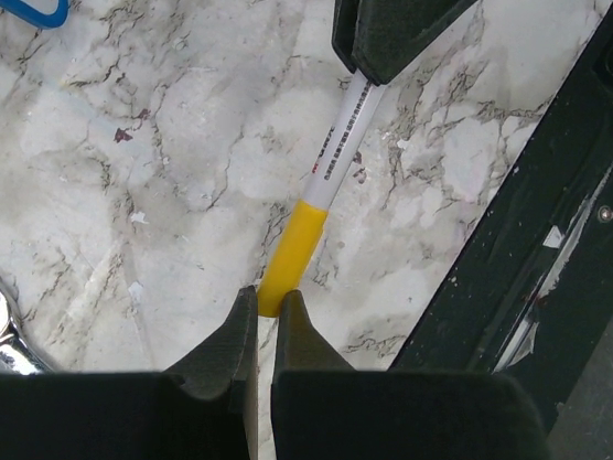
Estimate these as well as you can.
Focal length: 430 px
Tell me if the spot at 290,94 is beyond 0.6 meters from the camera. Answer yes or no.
No.

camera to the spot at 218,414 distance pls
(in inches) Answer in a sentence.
From where the picture was taken, the spot at 218,414 is about 2.0 inches away.

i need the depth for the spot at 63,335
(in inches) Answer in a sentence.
The distance from the camera to the spot at 63,335 is 8.8 inches.

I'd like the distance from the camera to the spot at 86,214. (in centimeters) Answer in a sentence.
Relative to the camera, the spot at 86,214 sits at a depth of 23.0 centimeters.

